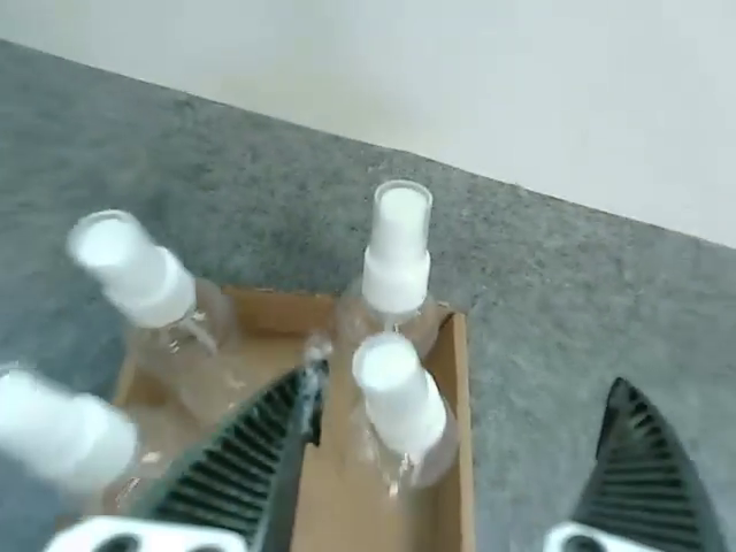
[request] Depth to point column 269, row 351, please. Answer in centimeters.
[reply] Roughly 27.8 cm
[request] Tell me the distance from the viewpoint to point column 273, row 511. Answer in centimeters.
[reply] Roughly 8.9 cm
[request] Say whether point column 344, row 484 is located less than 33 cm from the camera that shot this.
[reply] Yes
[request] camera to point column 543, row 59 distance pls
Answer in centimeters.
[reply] Roughly 27.2 cm
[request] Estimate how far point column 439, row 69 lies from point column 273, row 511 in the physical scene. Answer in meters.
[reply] Roughly 0.264 m
